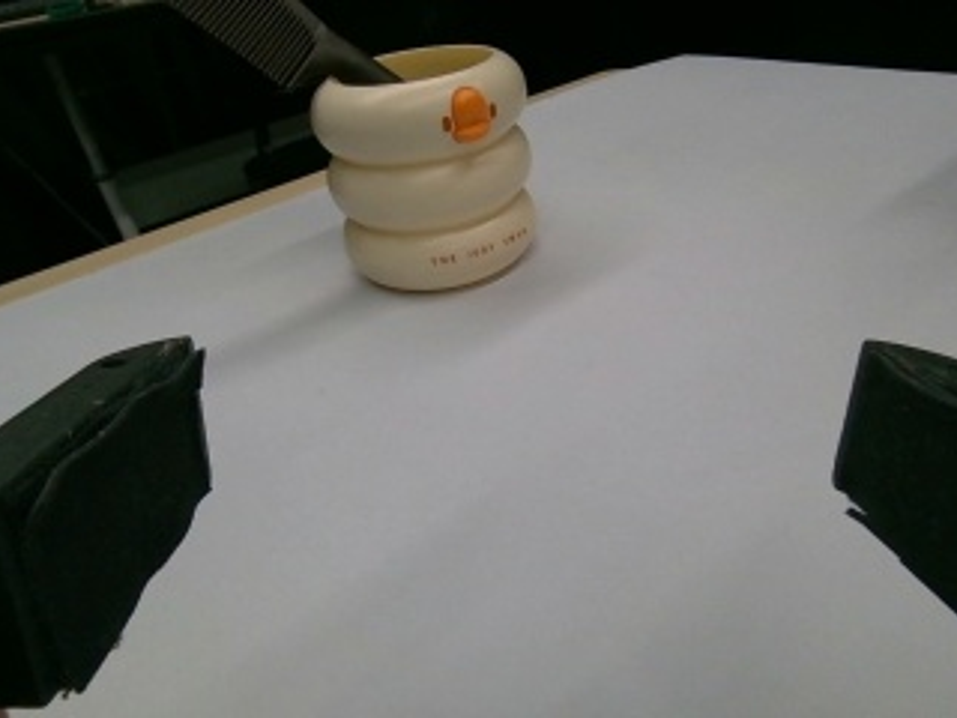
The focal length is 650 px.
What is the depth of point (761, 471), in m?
0.203
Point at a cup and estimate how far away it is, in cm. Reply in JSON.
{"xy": [420, 136], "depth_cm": 27.2}
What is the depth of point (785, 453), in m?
0.208
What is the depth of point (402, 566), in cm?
18.8
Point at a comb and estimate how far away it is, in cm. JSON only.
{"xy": [270, 31], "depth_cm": 27.6}
